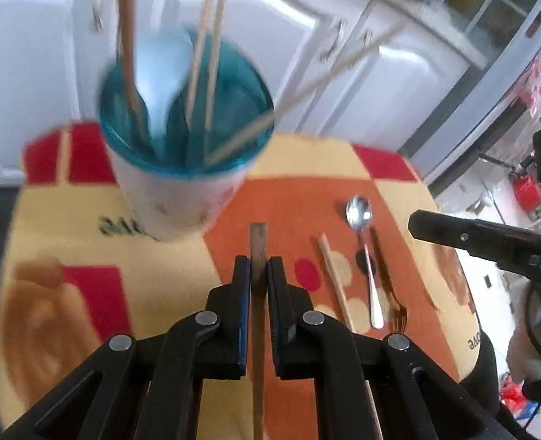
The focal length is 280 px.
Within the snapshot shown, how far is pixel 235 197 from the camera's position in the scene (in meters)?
0.287

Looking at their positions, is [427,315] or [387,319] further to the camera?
[427,315]

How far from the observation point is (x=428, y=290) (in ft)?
1.064

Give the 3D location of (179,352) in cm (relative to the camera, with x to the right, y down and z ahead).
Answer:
(-2.5, 3.8, 6.8)

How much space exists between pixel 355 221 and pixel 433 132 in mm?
711

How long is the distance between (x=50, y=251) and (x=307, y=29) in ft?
1.776

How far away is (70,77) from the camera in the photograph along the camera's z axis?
377mm

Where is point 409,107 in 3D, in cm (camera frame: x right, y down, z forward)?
(42.5, -33.0, 70.8)

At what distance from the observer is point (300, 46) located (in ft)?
1.548

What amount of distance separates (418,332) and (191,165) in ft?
1.027

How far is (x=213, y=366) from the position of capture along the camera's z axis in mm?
70

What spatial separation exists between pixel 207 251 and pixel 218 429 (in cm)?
16.0

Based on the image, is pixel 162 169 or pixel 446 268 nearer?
pixel 162 169

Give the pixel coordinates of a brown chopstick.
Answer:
(258, 248)

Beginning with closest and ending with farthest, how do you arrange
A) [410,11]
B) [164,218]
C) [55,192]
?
[164,218], [55,192], [410,11]

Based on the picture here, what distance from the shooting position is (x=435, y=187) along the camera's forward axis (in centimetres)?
110.0

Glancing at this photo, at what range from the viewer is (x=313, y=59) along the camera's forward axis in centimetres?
50.7

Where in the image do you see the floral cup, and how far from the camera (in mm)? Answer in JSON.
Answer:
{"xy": [179, 194], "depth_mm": 158}

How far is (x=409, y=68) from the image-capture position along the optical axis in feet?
1.859
